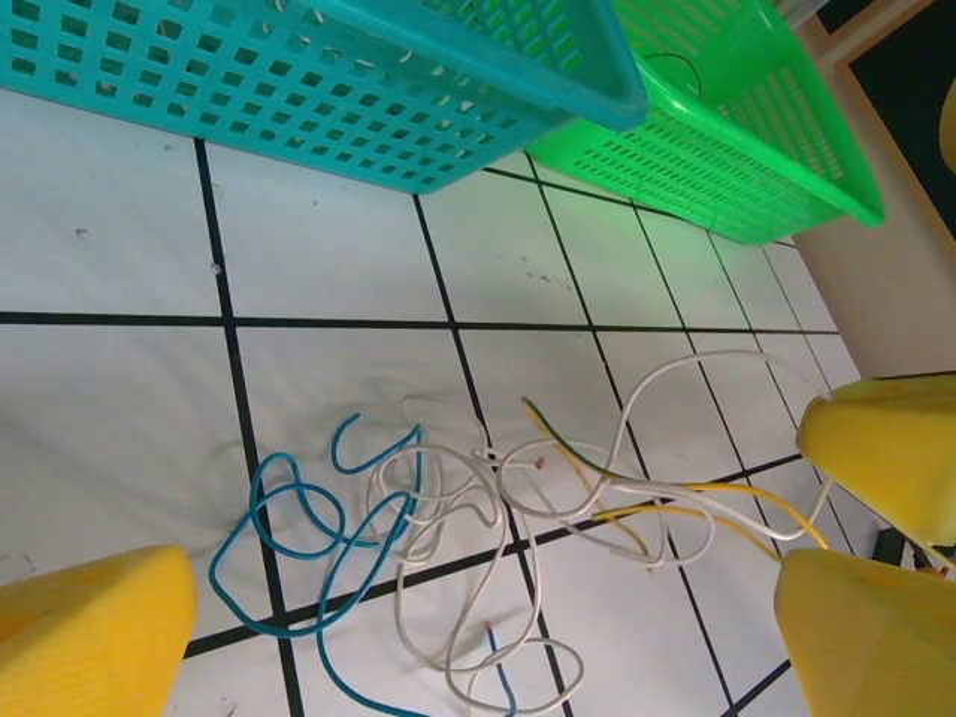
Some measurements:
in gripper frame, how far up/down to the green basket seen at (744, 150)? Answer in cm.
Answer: In the gripper's own frame, the vertical correction needed to align with the green basket seen at (744, 150) is 3.2 cm up.
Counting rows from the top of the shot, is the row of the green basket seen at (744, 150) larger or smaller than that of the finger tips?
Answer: The row number is smaller for the green basket seen at (744, 150).
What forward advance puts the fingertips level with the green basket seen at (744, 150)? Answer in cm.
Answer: Around 27.9 cm to go.
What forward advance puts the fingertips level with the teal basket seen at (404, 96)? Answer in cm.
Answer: Around 15.4 cm to go.
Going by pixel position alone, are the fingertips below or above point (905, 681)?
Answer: The fingertips appear above point (905, 681) in the photo.
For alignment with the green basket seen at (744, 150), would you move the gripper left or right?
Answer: I'm going with right.
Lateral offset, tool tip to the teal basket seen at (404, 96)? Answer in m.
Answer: 0.027 m left to line up with the teal basket seen at (404, 96).
